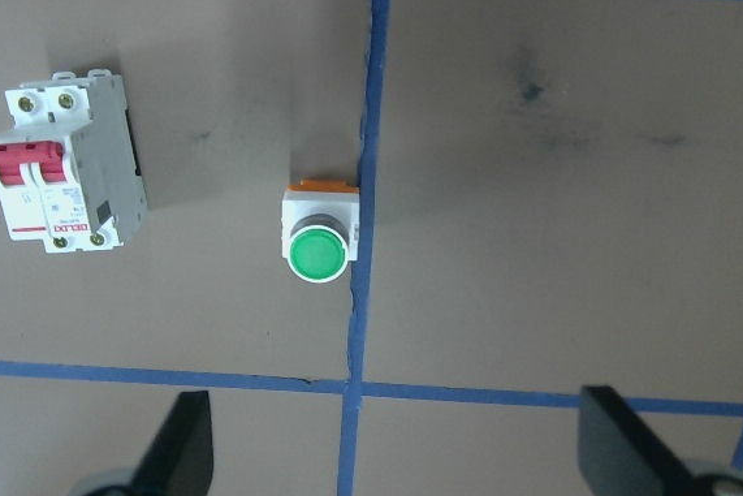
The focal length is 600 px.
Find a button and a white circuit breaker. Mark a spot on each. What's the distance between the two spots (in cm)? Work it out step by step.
Button: at (316, 242), depth ≈ 25.9 cm
White circuit breaker: at (61, 171), depth ≈ 24.6 cm
Difference in the image plane ≈ 10.8 cm
Depth difference = 25.9 - 24.6 = 1.3 cm
Distance = √(difference in the image plane² + depth difference²) = √(10.8² + 1.3²) = 10.9 cm
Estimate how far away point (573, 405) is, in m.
0.357
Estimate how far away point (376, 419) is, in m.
0.362
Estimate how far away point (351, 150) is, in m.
0.309
